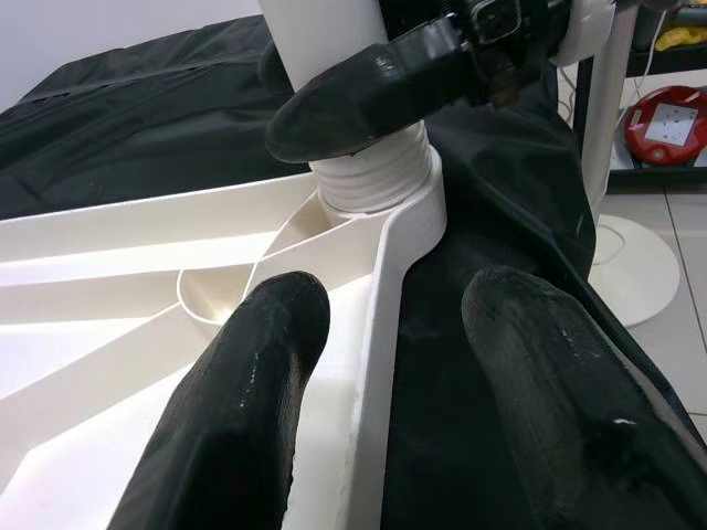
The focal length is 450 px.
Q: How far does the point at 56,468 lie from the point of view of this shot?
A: 6.8 inches from the camera.
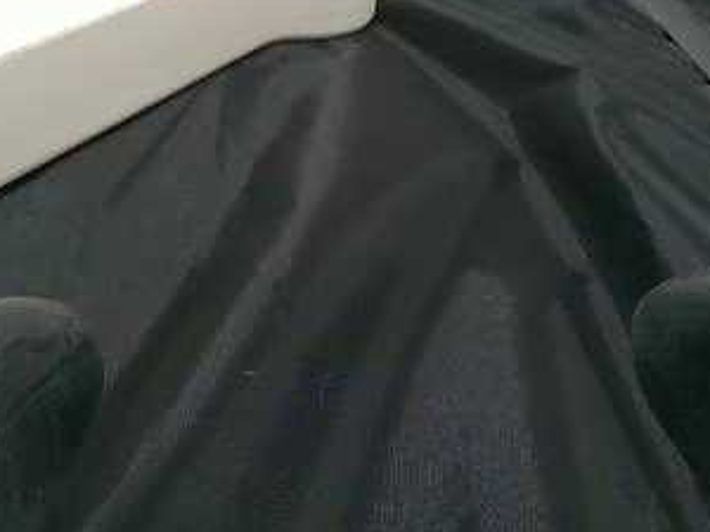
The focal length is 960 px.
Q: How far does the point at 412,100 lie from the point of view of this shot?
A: 11.9 inches from the camera.
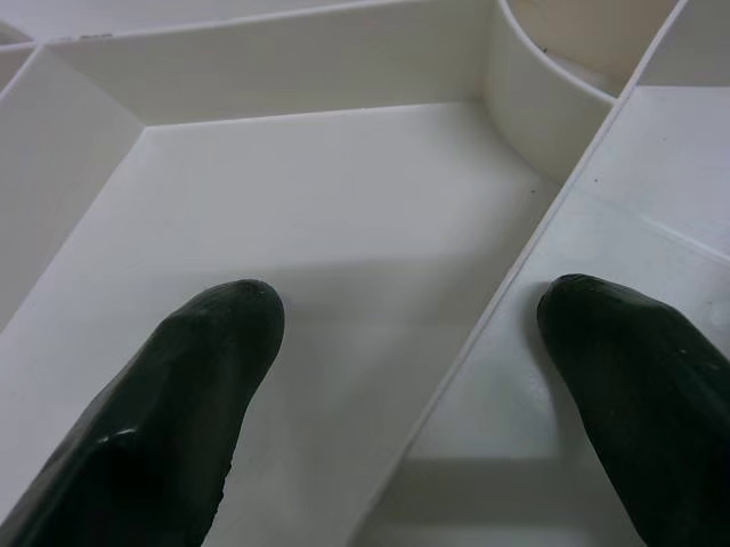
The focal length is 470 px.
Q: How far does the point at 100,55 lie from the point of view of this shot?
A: 5.5 inches from the camera.
